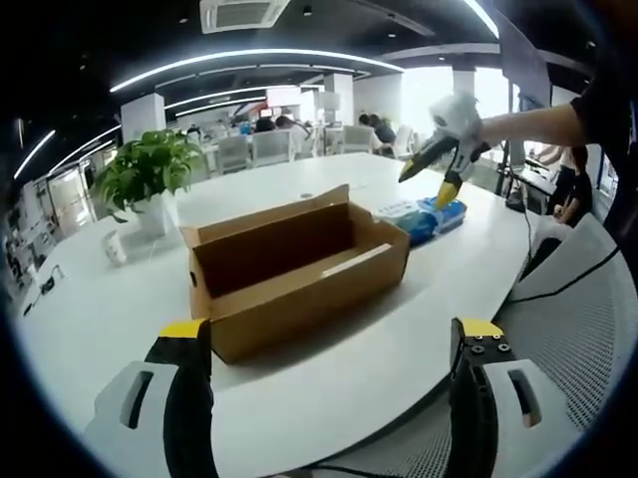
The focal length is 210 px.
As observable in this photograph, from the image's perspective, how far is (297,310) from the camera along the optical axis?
0.728 ft

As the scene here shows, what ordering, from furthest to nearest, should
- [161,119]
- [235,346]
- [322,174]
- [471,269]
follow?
[161,119] > [322,174] > [471,269] > [235,346]

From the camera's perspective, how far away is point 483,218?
1.665 ft

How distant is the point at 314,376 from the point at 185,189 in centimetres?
58.0

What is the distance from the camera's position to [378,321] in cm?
26.6

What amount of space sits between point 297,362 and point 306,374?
0.065 ft

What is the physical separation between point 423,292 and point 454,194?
160 millimetres

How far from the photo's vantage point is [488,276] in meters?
0.311

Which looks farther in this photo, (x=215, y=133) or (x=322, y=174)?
(x=215, y=133)

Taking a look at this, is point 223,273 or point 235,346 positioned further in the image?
point 223,273

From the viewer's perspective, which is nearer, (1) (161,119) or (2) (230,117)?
(1) (161,119)

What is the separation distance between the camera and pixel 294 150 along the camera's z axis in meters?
2.572

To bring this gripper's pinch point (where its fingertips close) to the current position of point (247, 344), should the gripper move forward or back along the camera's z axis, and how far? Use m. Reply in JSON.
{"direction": "forward", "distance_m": 0.082}

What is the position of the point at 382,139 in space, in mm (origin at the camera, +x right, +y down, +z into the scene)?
(873, -1466, 3104)

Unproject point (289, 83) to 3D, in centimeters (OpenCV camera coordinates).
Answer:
(-123.9, -479.3, 555.9)

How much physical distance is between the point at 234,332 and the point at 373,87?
281.94 inches

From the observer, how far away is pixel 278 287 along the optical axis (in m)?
0.328

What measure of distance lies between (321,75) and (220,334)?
7508mm

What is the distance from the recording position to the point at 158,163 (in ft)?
1.295

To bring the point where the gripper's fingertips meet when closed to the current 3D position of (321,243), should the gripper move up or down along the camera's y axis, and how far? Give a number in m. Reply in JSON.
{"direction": "up", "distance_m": 0.028}

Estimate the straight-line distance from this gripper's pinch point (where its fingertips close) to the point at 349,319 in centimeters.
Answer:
16.7

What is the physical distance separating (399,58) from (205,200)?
6.065m

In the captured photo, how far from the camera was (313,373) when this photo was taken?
20.3cm

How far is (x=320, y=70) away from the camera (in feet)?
16.647

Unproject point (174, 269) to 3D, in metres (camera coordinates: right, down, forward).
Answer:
(-0.328, 0.082, 0.362)

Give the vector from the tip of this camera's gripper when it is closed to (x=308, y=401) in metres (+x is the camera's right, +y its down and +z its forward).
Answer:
(-0.018, 0.133, 0.048)

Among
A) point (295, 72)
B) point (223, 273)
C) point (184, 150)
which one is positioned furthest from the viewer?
point (295, 72)
